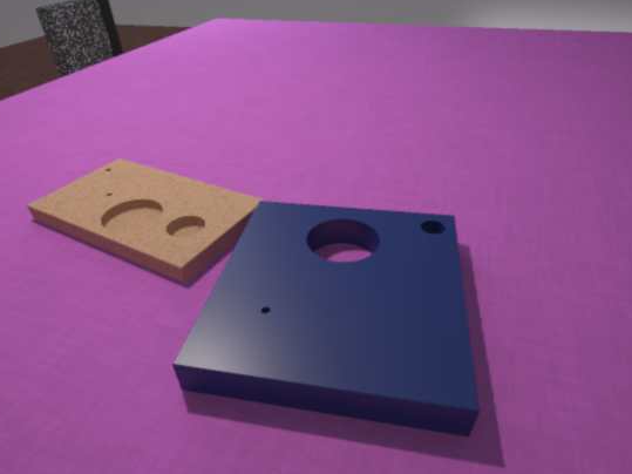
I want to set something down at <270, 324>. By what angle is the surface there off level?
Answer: 0 degrees
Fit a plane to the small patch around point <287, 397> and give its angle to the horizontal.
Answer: 90 degrees
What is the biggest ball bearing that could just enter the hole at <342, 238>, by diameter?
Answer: 5 cm
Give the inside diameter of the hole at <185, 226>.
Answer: 3 cm
